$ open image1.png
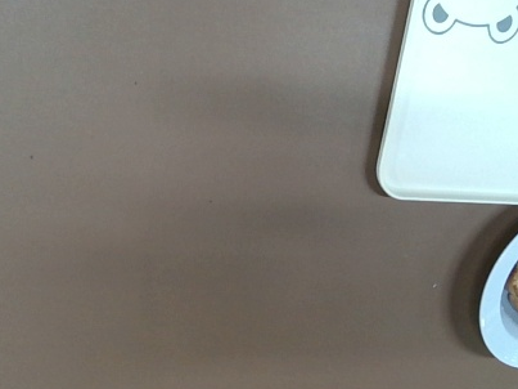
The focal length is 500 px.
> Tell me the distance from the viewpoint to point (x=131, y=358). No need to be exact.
About 485mm from the camera.
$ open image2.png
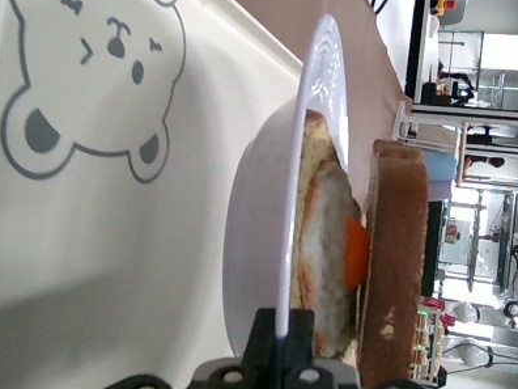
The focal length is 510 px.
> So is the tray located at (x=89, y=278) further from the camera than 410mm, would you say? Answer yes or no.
No.
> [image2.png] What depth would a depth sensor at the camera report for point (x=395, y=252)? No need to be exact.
Point (x=395, y=252) sits about 187mm away.
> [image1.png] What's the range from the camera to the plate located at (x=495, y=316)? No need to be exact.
The camera is 558mm from the plate located at (x=495, y=316).
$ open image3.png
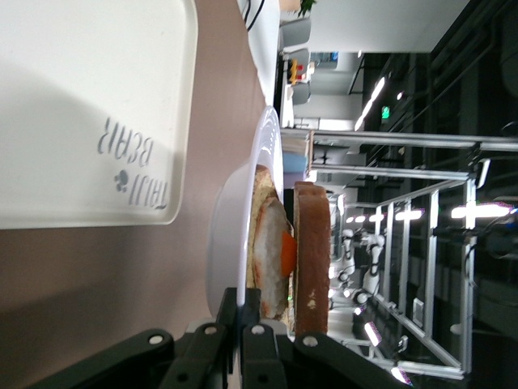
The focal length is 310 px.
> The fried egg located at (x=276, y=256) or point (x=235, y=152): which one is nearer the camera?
The fried egg located at (x=276, y=256), I think.
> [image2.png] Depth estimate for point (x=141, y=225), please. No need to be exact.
259mm or so.
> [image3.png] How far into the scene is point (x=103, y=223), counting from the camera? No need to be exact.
Estimated at 237mm.
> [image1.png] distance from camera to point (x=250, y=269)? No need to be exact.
I'd say 492mm.
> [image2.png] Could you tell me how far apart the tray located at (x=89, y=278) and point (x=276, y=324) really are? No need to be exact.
The distance is about 110mm.
